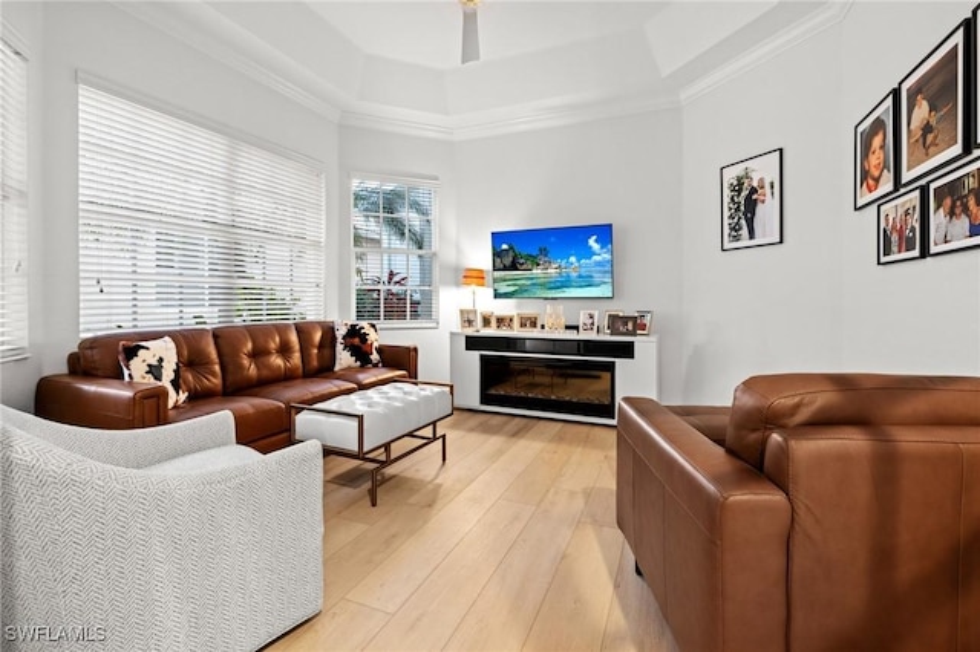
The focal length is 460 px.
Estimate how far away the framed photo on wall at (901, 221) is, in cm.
219.5
